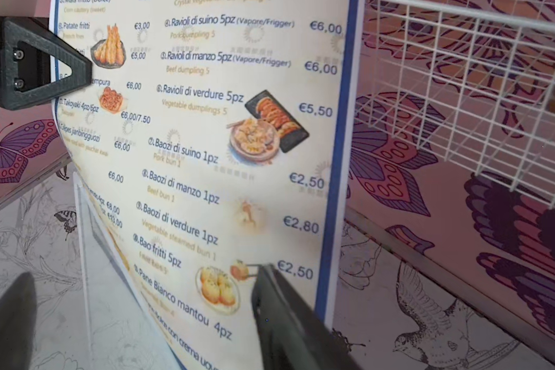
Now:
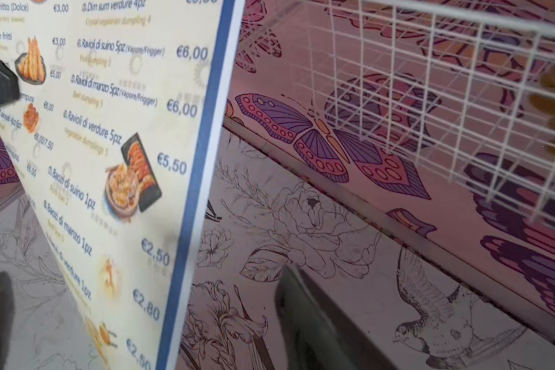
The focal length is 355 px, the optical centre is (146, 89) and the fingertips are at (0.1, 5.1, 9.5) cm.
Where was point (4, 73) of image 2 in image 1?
[80, 58]
